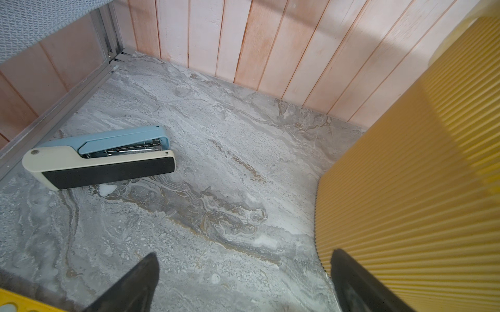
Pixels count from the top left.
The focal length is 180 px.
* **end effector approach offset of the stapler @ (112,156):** 13.8 cm
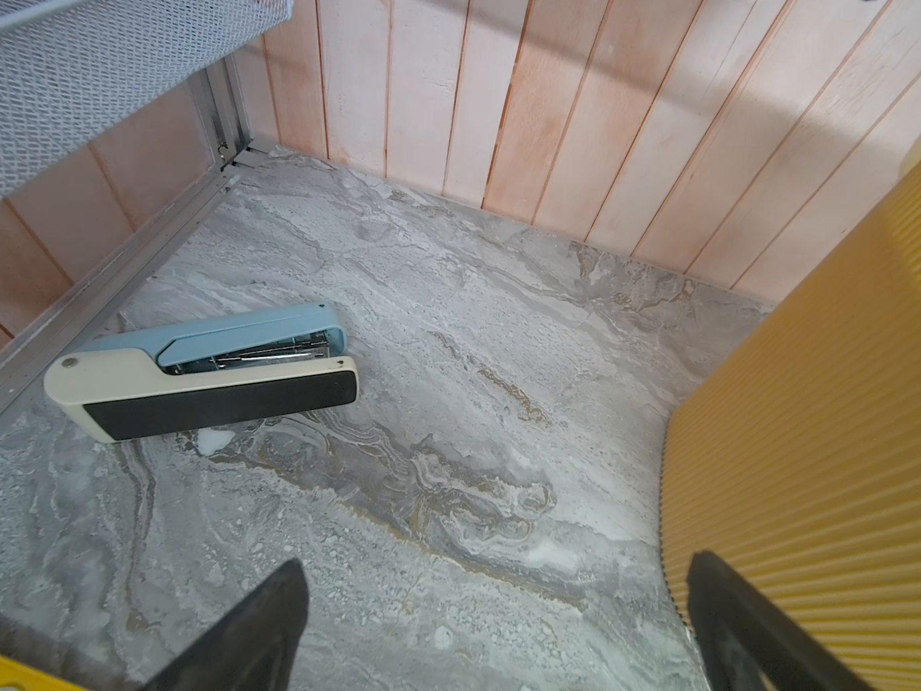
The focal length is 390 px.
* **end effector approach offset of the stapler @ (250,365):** 15.0 cm
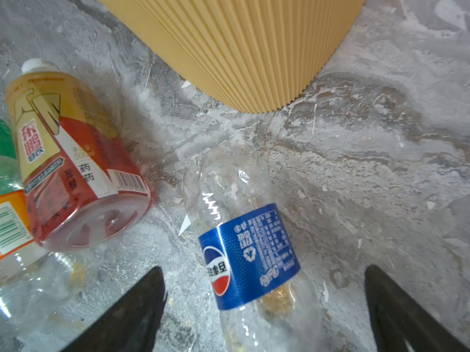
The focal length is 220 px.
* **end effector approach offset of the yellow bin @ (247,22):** 5.5 cm
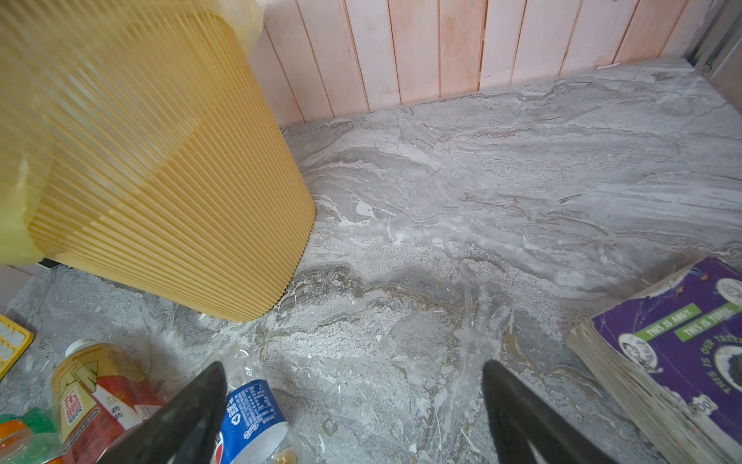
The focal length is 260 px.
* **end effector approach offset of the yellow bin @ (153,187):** 10.4 cm
